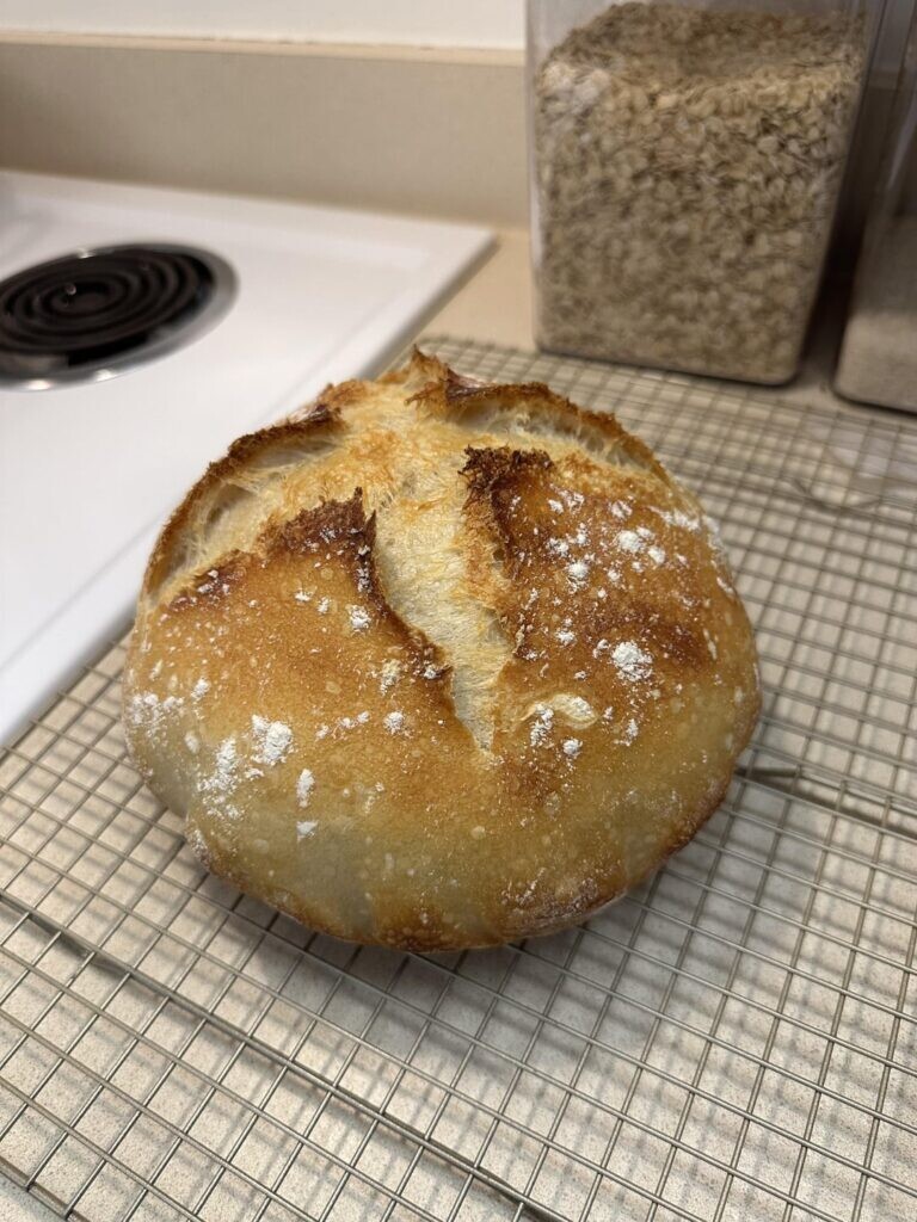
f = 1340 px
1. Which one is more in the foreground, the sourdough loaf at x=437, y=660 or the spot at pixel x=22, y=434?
That's the sourdough loaf at x=437, y=660.
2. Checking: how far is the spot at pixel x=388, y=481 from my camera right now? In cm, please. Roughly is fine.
47 cm.
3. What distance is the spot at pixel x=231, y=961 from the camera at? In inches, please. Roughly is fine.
I'd estimate 17 in.
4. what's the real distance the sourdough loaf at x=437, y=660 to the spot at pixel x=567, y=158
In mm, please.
Estimated: 267 mm.
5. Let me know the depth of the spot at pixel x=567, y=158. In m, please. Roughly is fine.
About 0.58 m from the camera.
